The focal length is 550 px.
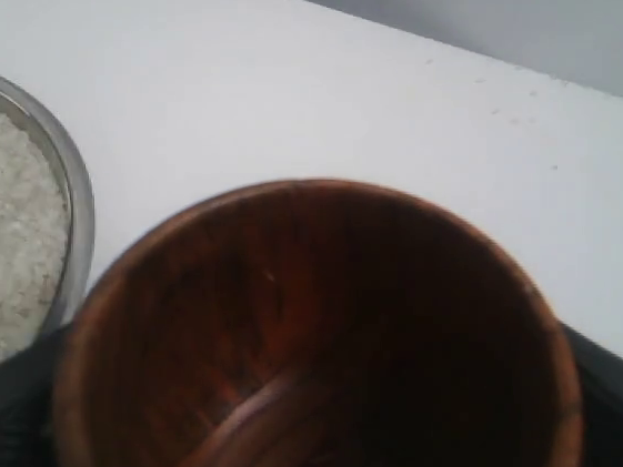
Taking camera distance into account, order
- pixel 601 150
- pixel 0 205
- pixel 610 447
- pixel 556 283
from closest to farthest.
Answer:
pixel 610 447
pixel 0 205
pixel 556 283
pixel 601 150

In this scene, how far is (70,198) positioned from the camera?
0.20 metres

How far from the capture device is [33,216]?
0.660 ft

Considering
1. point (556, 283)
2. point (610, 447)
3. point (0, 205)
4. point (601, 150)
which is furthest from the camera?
point (601, 150)

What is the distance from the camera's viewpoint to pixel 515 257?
0.26 metres

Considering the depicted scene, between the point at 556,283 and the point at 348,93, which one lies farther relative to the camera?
the point at 348,93

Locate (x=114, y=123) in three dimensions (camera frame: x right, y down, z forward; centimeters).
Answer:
(-10.0, -5.6, 27.7)

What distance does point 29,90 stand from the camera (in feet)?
0.93

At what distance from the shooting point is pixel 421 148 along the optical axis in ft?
0.97

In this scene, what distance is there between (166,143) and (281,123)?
0.06 metres

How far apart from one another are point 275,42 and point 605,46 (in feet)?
0.67

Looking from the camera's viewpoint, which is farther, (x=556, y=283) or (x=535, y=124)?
(x=535, y=124)

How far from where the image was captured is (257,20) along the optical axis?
35.1 centimetres

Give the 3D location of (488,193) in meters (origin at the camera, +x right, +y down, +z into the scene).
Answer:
(0.090, -0.021, 0.281)

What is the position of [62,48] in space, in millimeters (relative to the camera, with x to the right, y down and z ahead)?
(-142, -106, 308)

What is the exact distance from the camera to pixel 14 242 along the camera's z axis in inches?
7.77

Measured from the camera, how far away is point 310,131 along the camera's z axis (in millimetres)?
292

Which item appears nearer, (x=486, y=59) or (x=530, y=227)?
(x=530, y=227)

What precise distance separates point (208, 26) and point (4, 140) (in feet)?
0.53

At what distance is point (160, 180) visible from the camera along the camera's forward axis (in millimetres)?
258

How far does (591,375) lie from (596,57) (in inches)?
12.76

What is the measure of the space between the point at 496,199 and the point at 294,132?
11.0 cm

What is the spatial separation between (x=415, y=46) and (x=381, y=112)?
2.99 inches
